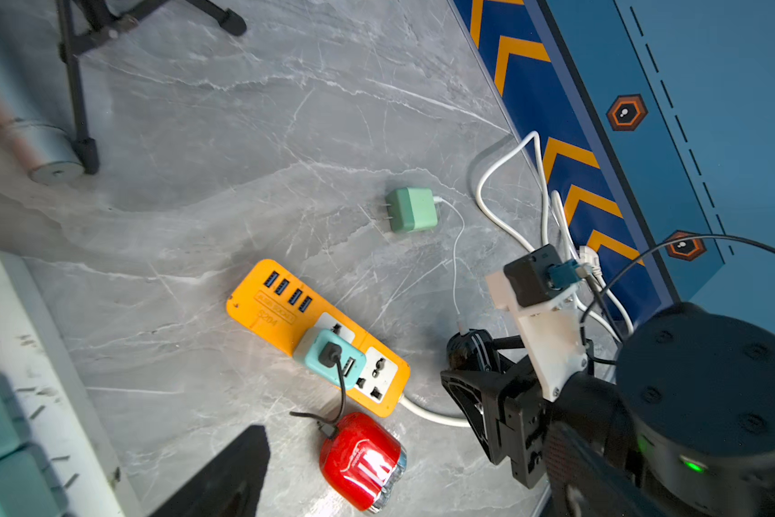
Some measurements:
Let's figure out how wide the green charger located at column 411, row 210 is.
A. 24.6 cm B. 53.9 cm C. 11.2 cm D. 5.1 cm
D.
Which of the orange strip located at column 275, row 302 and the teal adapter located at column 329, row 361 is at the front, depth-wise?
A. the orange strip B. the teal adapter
B.
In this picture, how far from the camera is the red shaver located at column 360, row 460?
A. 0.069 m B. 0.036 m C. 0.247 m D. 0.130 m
C.
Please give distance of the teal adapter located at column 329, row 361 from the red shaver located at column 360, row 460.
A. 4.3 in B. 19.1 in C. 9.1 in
A.
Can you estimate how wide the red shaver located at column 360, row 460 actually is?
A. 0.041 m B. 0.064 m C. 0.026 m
B.
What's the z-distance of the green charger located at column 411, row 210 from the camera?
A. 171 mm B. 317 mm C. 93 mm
B.
